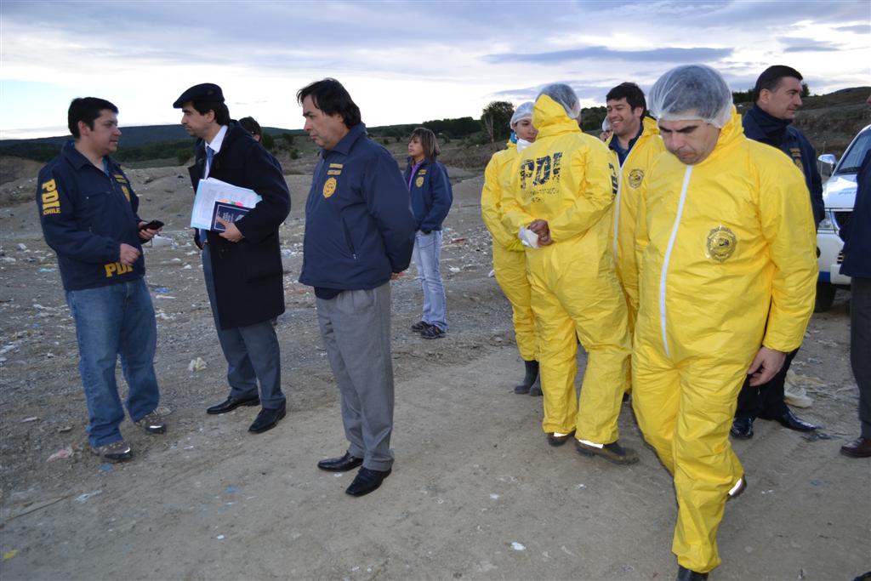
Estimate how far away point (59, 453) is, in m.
4.39
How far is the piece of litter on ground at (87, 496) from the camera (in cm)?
392.2
